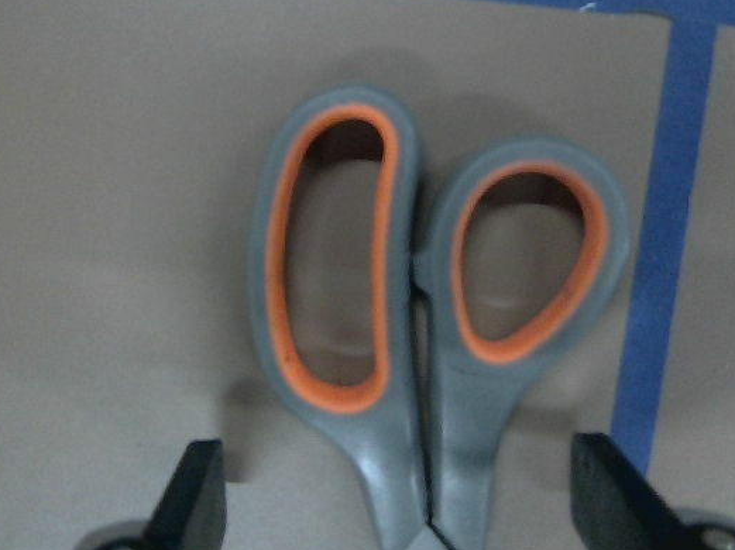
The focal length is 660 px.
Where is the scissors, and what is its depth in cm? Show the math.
Location: (432, 511)
Edges: (250, 286), (547, 368)
Size in the image = √((547 - 250)² + (368 - 286)²) = 308 px
Physical size ≈ 6.6 cm
Depth = focal length · physical size / size in the image = 660 · 6.6 / 308 = 14.1 cm
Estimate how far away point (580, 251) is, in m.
0.14
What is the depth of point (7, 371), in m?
0.15
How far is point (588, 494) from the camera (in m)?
0.14
